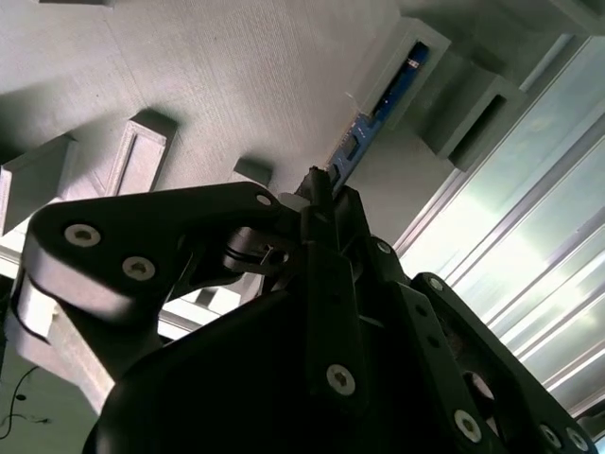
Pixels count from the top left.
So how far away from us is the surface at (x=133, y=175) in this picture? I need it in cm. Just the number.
16.7
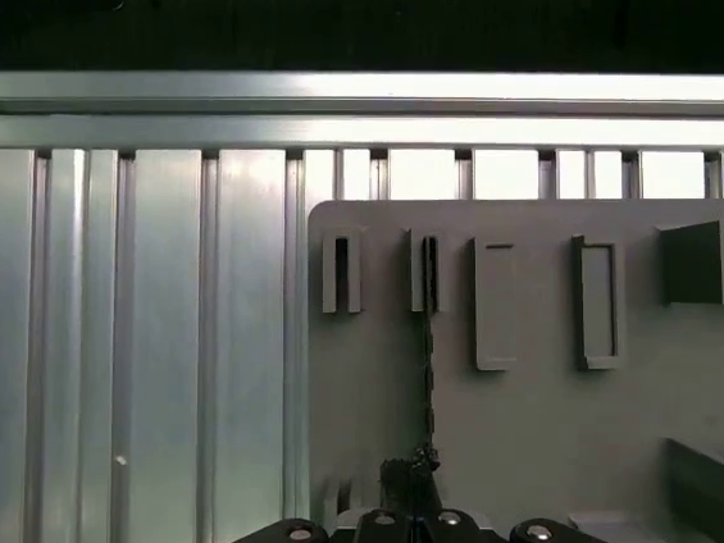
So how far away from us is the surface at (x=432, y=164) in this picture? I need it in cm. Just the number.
23.6
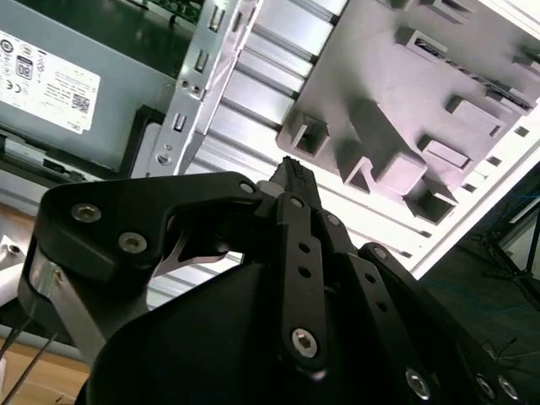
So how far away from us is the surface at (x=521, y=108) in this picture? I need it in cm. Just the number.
31.7
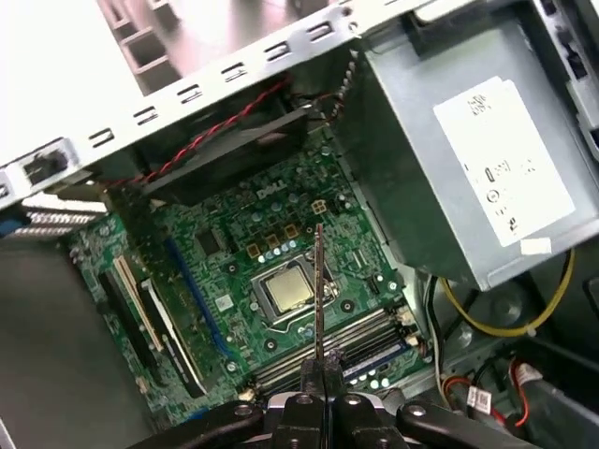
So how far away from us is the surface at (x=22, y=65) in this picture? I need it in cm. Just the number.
33.1
